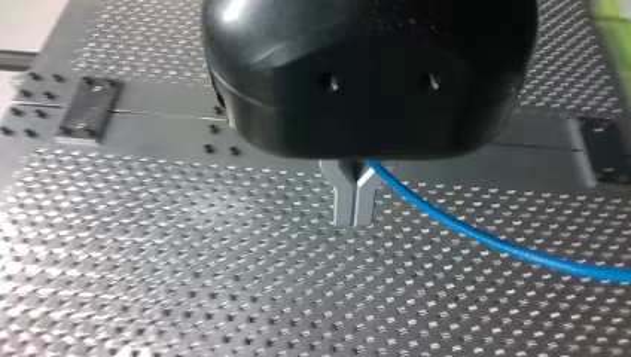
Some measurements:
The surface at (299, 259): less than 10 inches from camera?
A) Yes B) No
B
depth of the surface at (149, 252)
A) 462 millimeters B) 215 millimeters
A
